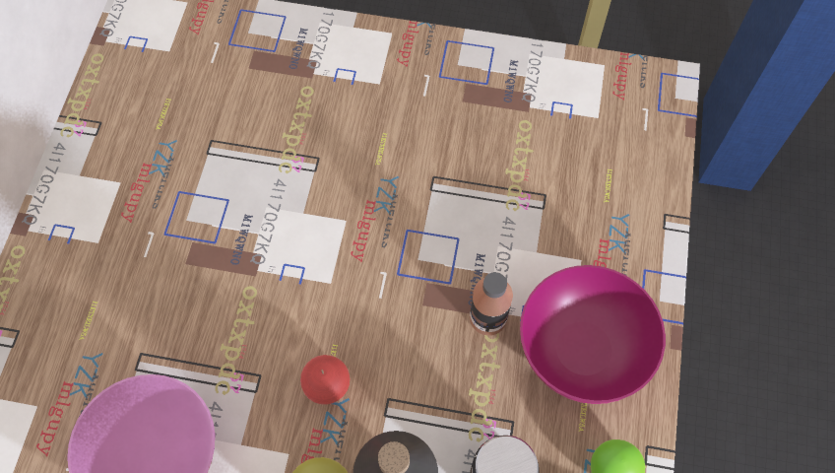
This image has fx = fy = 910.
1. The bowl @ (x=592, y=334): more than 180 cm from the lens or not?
No.
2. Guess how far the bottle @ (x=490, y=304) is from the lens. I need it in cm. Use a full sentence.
In this image, the depth of the bottle @ (x=490, y=304) is roughly 115 cm.
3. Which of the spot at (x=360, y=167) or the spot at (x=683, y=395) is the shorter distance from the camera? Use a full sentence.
When the spot at (x=360, y=167) and the spot at (x=683, y=395) are compared by distance to the camera, the closer is the spot at (x=360, y=167).
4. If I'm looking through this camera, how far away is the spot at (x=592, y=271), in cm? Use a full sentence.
The z-distance from the camera to the spot at (x=592, y=271) is 121 cm.
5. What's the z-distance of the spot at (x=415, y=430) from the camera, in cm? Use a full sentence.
The z-distance from the camera to the spot at (x=415, y=430) is 118 cm.
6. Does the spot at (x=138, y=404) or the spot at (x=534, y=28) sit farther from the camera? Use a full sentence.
Measured from the camera, the farther of the spot at (x=138, y=404) and the spot at (x=534, y=28) is the spot at (x=534, y=28).
